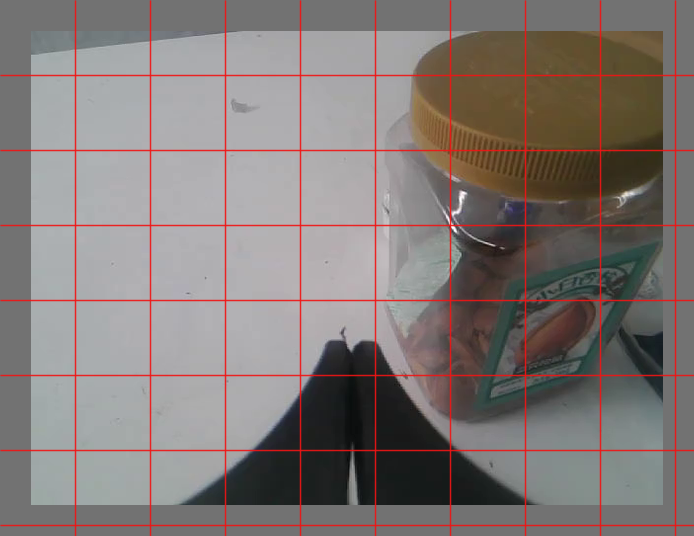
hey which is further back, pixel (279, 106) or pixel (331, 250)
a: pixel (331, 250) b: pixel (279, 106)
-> b
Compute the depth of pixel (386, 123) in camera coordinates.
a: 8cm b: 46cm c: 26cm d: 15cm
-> b
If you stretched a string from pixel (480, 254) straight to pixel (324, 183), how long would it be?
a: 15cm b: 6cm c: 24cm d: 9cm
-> c
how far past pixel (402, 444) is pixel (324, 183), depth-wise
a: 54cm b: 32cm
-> b
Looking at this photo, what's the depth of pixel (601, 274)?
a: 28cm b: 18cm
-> b
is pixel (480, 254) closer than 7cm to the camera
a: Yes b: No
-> b
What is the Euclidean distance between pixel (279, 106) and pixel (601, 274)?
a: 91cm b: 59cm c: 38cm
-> c
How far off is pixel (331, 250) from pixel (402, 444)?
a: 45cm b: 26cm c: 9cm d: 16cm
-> b
